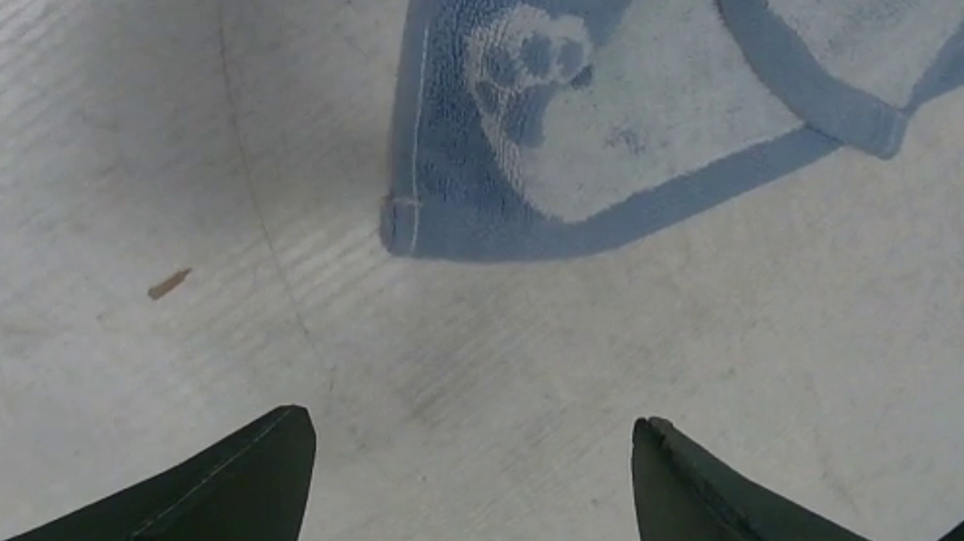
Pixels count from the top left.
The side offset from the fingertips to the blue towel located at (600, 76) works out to 1.3 inches to the right.
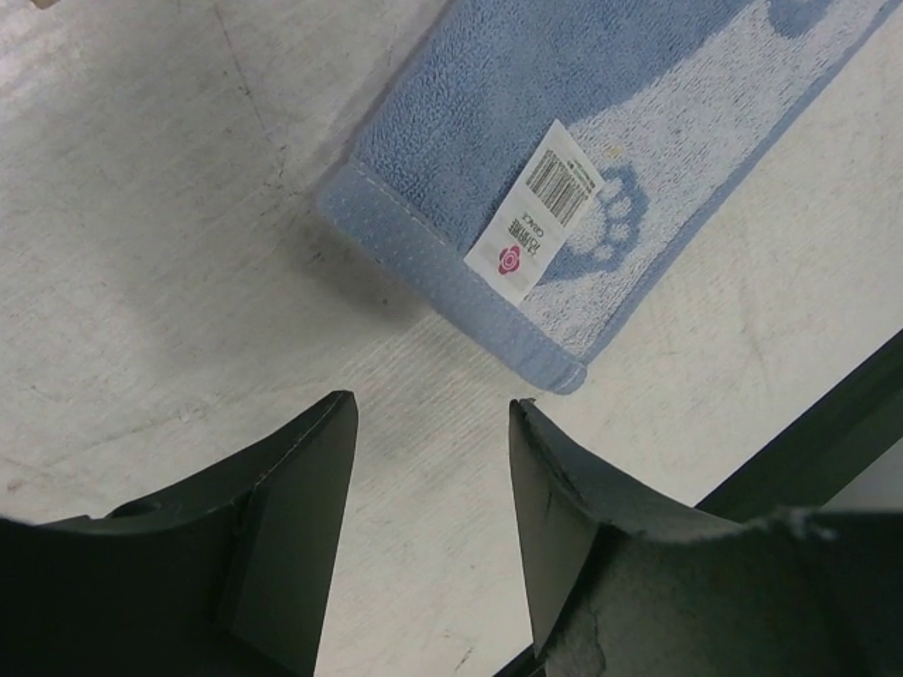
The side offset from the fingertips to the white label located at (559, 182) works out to 1.6 inches to the right.
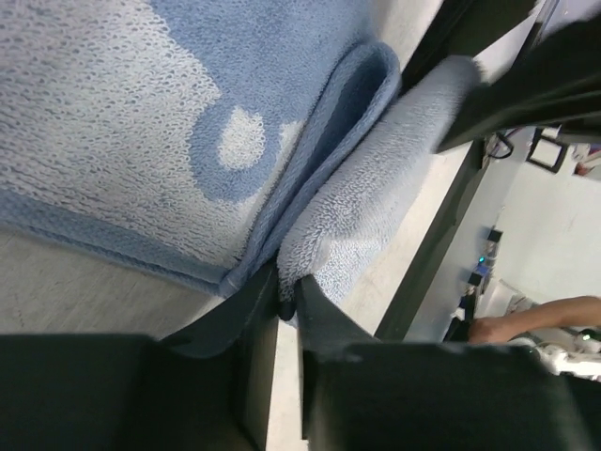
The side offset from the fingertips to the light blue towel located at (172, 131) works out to 1.2 inches to the left.
